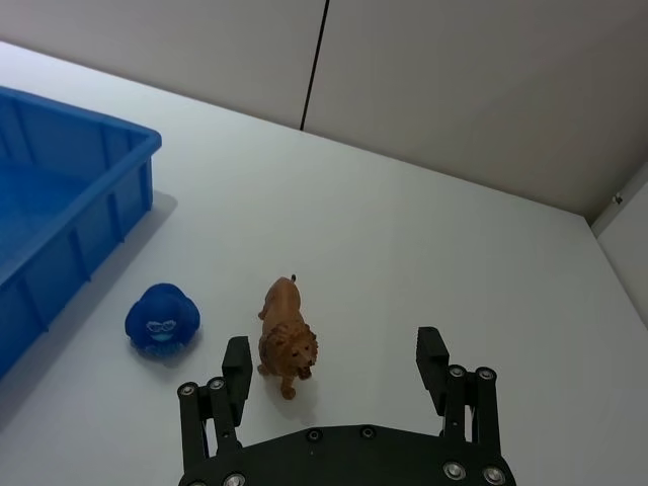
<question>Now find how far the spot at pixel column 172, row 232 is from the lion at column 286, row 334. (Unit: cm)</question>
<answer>19.2 centimetres.</answer>
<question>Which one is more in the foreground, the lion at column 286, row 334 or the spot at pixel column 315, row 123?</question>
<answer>The lion at column 286, row 334.</answer>
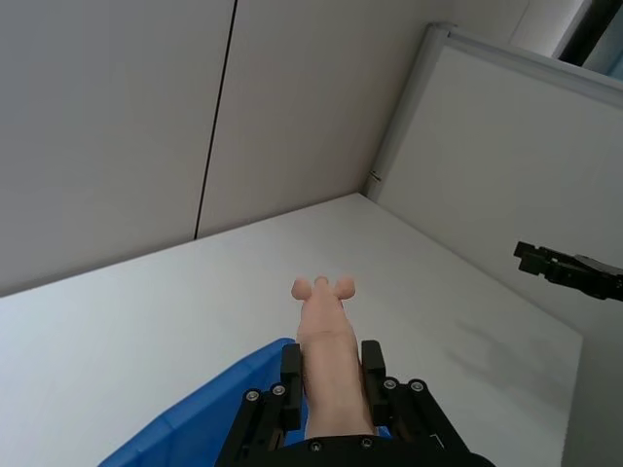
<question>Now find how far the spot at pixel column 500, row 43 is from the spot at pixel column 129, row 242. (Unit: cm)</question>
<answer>64.6 centimetres.</answer>
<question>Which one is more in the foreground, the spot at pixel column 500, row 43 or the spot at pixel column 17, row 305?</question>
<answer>The spot at pixel column 17, row 305.</answer>
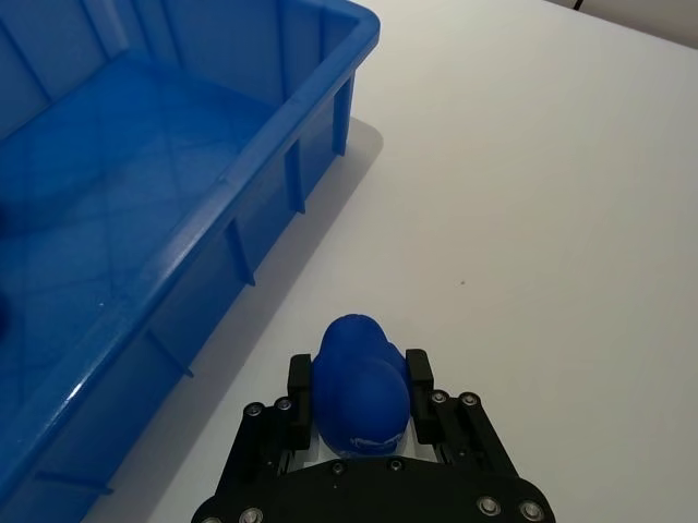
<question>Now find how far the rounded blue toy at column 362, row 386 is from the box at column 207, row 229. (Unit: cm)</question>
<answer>7.3 centimetres.</answer>
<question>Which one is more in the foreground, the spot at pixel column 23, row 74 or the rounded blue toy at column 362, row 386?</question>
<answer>The rounded blue toy at column 362, row 386.</answer>
